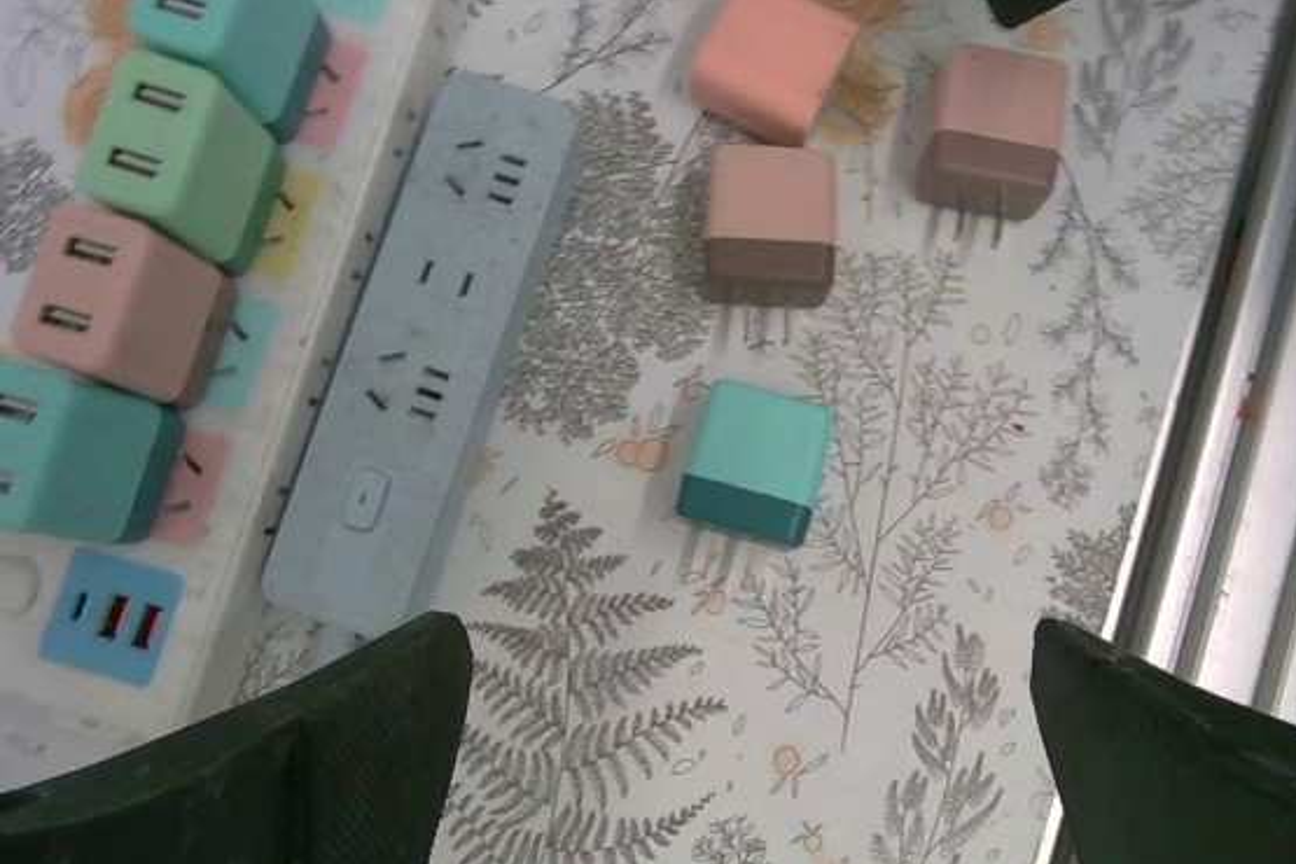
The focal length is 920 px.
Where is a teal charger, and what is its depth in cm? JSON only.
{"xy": [89, 449], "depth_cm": 22.8}
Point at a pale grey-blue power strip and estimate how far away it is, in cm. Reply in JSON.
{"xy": [479, 213], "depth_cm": 27.8}
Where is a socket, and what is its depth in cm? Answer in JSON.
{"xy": [117, 601], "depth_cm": 26.4}
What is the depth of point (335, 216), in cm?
27.4
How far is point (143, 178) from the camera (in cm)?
22.6
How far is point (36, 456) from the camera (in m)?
0.22
